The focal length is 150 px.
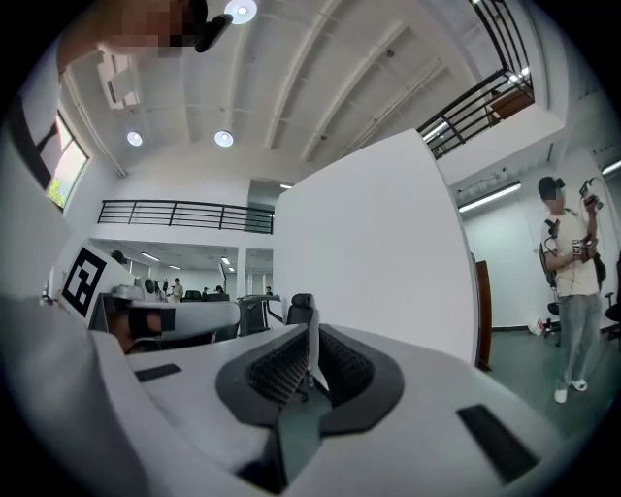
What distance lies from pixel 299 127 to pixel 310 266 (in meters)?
5.278

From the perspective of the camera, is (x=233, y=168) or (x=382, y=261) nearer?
(x=382, y=261)

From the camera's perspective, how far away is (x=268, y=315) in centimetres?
227.0

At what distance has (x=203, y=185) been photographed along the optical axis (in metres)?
3.864

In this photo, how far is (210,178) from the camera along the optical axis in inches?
156.95

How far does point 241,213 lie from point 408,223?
15.204ft

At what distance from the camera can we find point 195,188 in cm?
373.4

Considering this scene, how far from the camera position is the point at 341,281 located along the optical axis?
1187 millimetres

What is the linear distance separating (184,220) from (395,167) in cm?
504.9

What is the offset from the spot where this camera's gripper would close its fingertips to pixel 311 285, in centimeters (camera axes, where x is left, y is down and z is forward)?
(0.8, 34.8, 158.4)

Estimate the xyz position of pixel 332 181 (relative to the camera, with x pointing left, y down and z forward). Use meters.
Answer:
(-0.198, -0.735, 1.421)

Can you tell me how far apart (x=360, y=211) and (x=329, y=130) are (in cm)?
524.4

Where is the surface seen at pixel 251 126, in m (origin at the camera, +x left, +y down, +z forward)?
(2.165, -4.416, 3.993)

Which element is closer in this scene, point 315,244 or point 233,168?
point 315,244

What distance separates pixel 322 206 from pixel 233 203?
400.9cm

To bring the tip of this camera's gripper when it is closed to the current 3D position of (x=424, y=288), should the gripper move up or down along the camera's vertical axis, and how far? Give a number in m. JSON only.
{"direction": "down", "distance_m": 0.116}

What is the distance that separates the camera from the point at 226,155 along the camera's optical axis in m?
4.285

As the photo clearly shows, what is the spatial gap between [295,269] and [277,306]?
0.785 metres

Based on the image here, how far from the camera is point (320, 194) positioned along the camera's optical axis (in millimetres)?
1645

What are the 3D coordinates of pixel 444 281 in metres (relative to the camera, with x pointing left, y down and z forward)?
(-0.551, 0.126, 0.484)

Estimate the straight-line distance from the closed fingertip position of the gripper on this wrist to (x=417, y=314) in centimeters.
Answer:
72.7

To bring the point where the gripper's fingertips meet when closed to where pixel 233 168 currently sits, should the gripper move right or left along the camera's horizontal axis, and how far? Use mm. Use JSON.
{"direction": "left", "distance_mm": 2816}

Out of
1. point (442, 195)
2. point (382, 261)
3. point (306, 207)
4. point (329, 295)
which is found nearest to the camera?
point (442, 195)

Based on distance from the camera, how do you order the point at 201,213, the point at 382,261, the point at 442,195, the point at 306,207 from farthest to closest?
the point at 201,213 > the point at 306,207 > the point at 382,261 > the point at 442,195

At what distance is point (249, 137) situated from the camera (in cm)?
437.7

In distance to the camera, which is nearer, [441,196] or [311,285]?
[441,196]

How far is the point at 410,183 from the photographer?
654 mm
